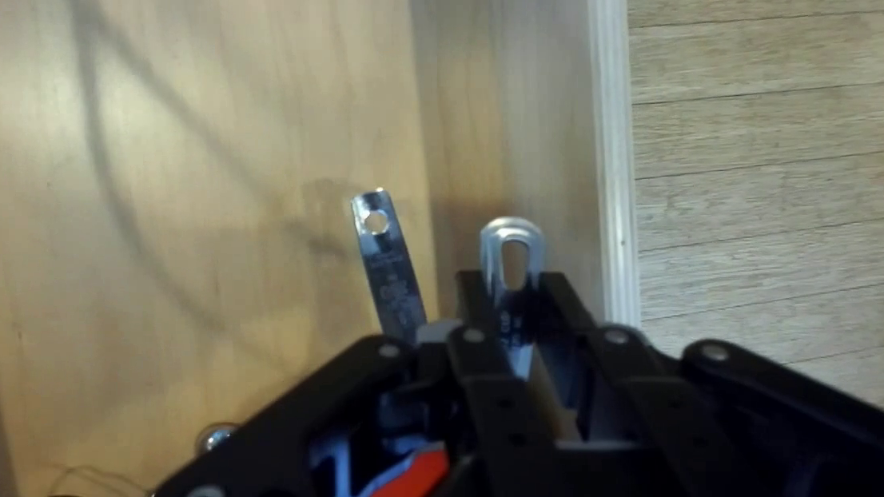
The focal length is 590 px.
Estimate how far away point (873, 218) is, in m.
1.136
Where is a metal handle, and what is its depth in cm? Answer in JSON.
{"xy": [493, 254], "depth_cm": 16.9}
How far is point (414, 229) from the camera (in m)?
0.257
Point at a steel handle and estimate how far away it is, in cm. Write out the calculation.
Position in the image: (392, 280)
Edge pixels: (366, 274), (411, 262)
Size in the image = √((411 − 366)² + (274 − 262)²) = 47 px
True size ≈ 1.7 cm
Depth = focal length × true size ÷ size in the image = 590 × 1.7 ÷ 47 = 21.3 cm
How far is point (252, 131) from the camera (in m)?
0.241
